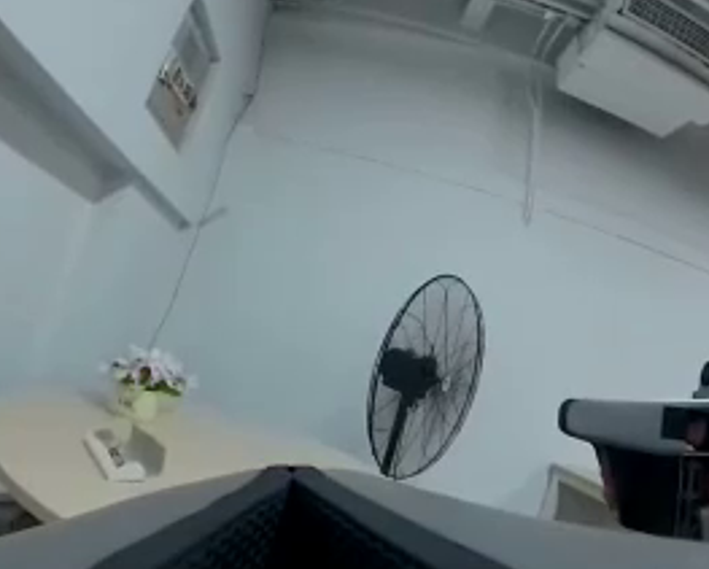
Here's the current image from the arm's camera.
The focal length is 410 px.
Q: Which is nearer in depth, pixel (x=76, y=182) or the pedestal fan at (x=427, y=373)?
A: pixel (x=76, y=182)
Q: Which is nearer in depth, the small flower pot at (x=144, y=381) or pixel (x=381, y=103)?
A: small flower pot at (x=144, y=381)
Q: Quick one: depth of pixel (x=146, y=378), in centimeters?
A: 89.5
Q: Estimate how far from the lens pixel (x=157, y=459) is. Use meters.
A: 0.608
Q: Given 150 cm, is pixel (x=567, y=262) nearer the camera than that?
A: no
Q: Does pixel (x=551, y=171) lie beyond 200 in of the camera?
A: no
